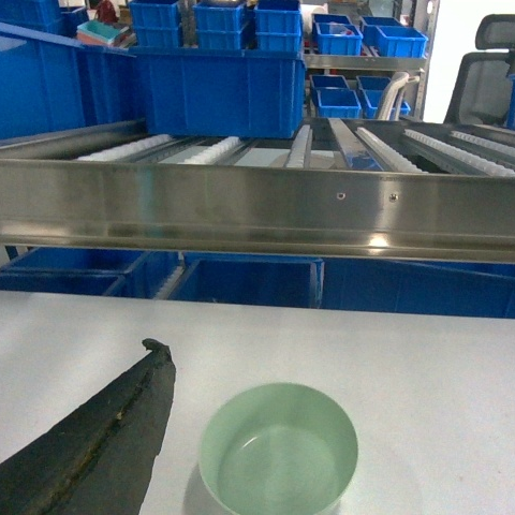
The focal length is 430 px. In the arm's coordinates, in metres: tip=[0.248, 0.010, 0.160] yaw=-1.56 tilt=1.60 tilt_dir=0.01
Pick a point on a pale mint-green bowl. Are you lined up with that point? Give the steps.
Pale mint-green bowl: pixel (279, 445)
Going straight down, the gripper lands: below the image
Error right in the image ≈ -0.035 m
Error up in the image ≈ 0.178 m
Image right, in the arm's axes = (cos(yaw), sin(yaw)) = (cos(-1.56), sin(-1.56)) = (0.011, -1.000)
Image up, in the arm's axes = (-sin(yaw), cos(yaw)) = (1.000, 0.011)
Move = error right × image right + error up × image up = -0.035 × (0.011, -1.000) + 0.178 × (1.000, 0.011) = (0.178, 0.037) m
Target = tip + move = (0.248, 0.010) + (0.178, 0.037) = (0.426, 0.047) m
Distance to move = √(0.178² + 0.037²) = 0.182 m
Lined up (within 0.02 m)? 0.182 ≥ 0.02, so no
